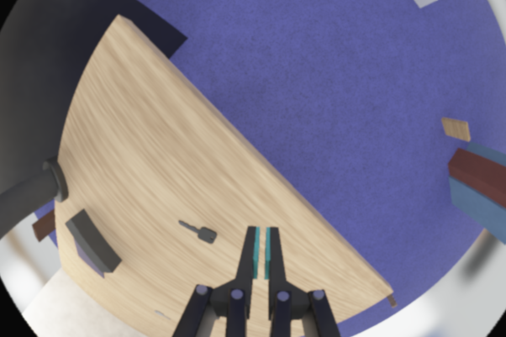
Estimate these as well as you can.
offset from gripper axis to the box near column 92, row 242:
left by 29.4 cm; down by 11.3 cm
fingers to the key near column 202, row 232 forward along the tool axis:
6.3 cm
left/right shift for the key near column 202, row 232:
left by 7.2 cm
fingertips to the box near column 92, row 242 along approach axis:
3.5 cm
